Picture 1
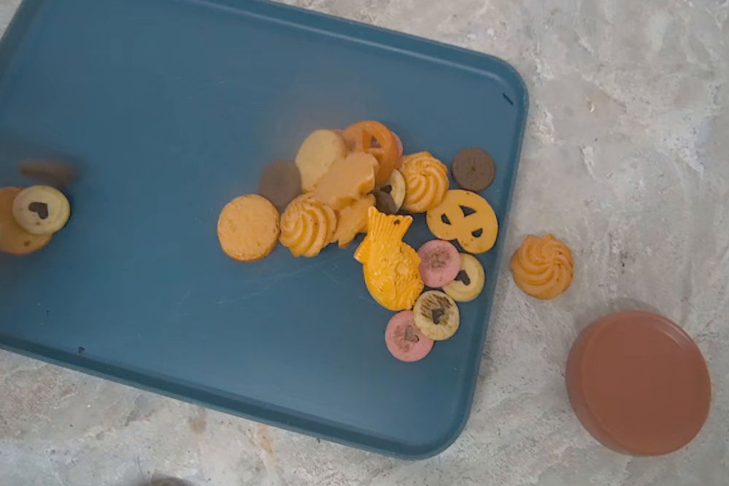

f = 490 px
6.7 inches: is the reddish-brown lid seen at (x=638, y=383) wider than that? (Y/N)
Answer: N.
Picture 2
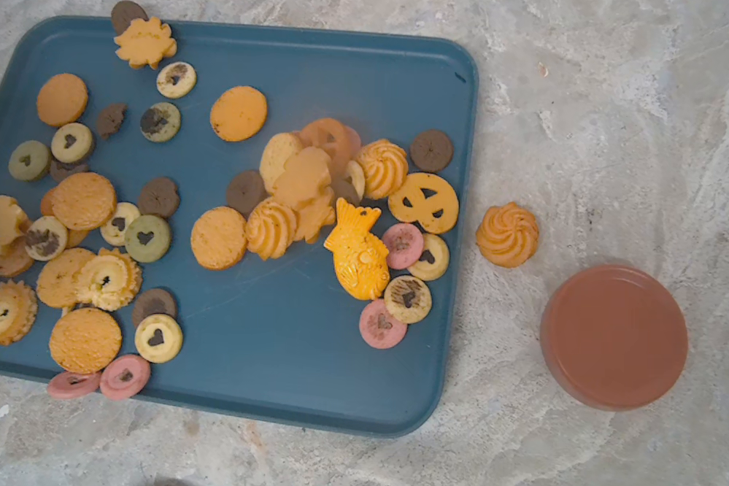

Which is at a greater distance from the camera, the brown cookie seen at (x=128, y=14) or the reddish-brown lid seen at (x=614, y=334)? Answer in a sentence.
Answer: I think the brown cookie.
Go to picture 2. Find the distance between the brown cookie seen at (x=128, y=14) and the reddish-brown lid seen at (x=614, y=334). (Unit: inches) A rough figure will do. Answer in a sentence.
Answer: That's roughly 17 inches.
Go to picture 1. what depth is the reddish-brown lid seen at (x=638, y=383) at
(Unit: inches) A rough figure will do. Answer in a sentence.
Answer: I'd estimate 12 inches.
